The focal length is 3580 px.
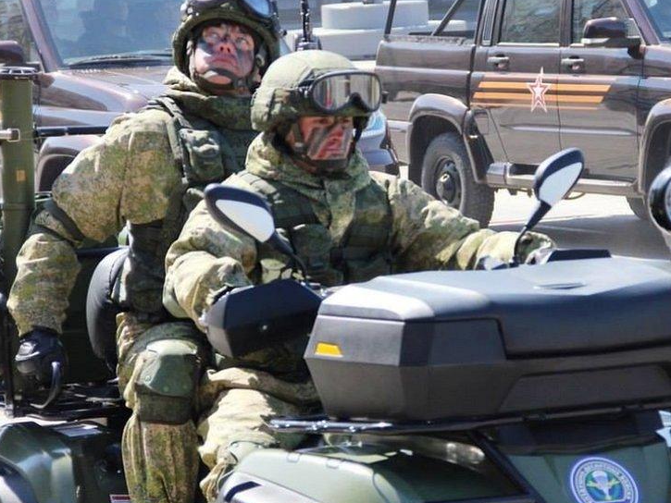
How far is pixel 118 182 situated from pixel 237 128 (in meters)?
0.40

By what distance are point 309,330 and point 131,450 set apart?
1.41 m

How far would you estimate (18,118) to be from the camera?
34.0 feet

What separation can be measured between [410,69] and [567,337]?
2220 centimetres

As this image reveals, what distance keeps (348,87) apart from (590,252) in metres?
0.66

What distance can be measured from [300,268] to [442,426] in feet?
2.78

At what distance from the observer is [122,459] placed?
884cm

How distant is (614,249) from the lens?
25.7 metres

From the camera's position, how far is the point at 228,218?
6776mm

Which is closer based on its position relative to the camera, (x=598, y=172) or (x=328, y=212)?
(x=328, y=212)

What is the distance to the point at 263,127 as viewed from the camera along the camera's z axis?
807 cm

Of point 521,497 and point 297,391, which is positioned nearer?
point 521,497

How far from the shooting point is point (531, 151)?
26082mm

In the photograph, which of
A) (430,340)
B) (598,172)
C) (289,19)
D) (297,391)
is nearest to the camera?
(430,340)

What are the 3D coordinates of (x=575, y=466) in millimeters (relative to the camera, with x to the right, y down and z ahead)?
(449, 403, 6713)

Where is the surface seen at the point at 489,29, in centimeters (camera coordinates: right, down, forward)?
(116, -168, 2701)

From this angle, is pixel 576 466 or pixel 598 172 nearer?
pixel 576 466

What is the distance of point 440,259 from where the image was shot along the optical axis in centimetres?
854

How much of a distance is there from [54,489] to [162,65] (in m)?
13.1

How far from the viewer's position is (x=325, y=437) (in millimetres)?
7421

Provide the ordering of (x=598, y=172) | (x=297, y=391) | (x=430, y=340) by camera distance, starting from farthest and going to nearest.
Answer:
1. (x=598, y=172)
2. (x=297, y=391)
3. (x=430, y=340)

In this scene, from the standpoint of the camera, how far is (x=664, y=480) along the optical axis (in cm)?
682

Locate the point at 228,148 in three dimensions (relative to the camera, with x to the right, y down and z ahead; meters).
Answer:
(-0.29, -0.28, 9.69)
